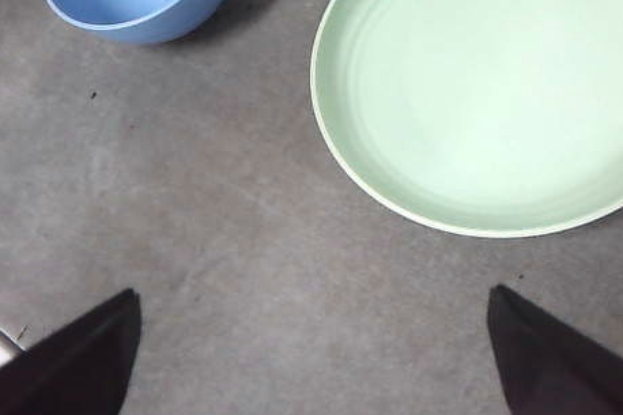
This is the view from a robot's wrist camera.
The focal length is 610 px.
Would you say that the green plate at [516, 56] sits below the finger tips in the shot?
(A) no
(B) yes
A
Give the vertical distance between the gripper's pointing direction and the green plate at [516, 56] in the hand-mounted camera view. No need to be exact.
3 millimeters up
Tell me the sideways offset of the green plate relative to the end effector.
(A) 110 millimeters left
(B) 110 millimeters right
B
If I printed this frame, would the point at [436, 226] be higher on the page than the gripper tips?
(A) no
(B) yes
B
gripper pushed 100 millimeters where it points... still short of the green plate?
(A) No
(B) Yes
B
